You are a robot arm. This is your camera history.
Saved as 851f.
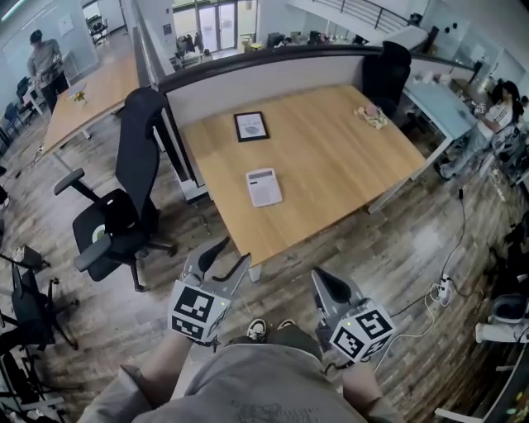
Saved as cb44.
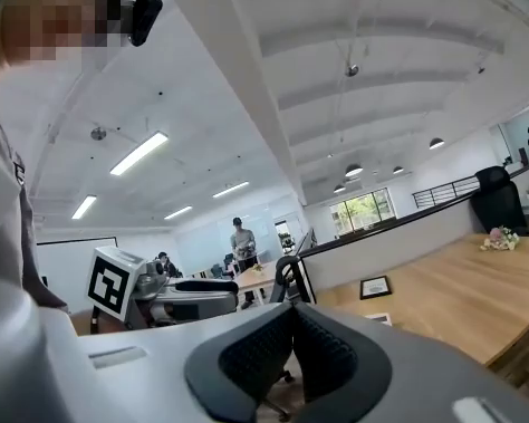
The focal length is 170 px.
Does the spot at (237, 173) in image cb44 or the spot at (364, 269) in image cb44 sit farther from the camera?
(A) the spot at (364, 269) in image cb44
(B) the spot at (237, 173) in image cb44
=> (B) the spot at (237, 173) in image cb44
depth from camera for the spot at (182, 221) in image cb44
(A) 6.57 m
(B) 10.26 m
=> (A) 6.57 m
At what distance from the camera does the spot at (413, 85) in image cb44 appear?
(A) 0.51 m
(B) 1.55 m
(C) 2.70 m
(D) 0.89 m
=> (C) 2.70 m
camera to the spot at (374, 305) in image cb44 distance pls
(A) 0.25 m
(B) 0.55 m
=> (B) 0.55 m
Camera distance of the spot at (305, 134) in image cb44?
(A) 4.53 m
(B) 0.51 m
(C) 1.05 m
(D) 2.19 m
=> (A) 4.53 m
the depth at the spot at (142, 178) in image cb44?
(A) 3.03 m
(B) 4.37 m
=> (B) 4.37 m
